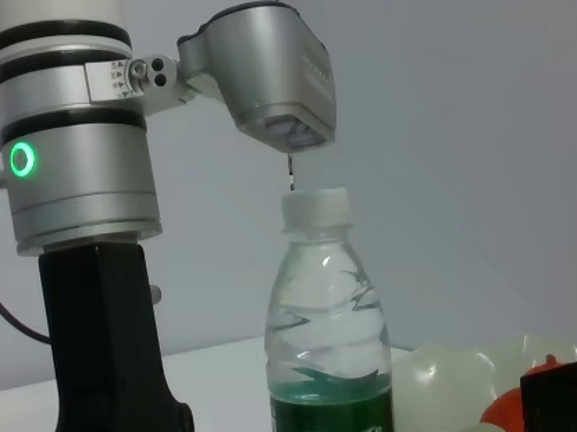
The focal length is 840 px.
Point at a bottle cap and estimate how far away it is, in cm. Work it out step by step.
Location: (316, 209)
Opposite edges: (282, 211), (349, 207)
Size in pixels = √((349 - 282)² + (211 - 207)²) = 67 px
Real size ≈ 3.1 cm
Distance from the camera = focal length · real size / size in pixels = 840 · 3.1 / 67 = 38.9 cm
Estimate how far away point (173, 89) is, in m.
0.321
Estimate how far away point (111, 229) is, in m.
0.313
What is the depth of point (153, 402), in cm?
32.9
